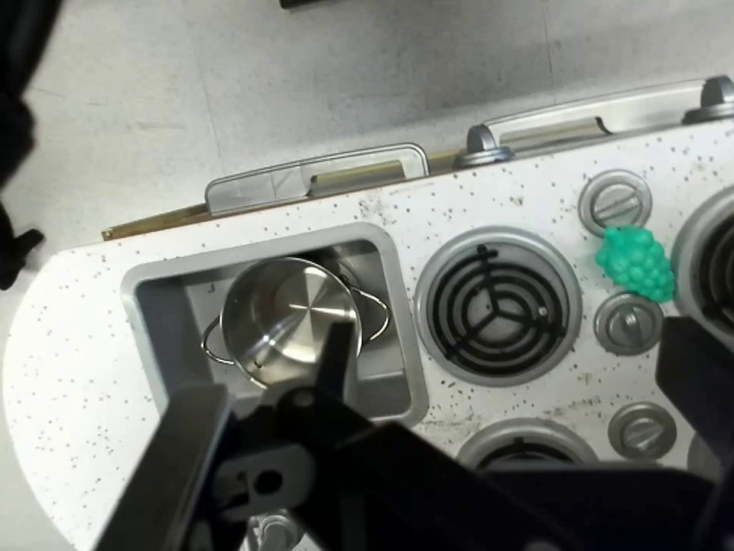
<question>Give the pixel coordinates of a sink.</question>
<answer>(400, 306)</answer>
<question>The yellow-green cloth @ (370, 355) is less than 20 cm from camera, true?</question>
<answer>Not found.</answer>
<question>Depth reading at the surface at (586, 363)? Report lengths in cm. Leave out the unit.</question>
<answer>44.3</answer>
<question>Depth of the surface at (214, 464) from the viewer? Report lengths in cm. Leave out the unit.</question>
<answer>9.9</answer>
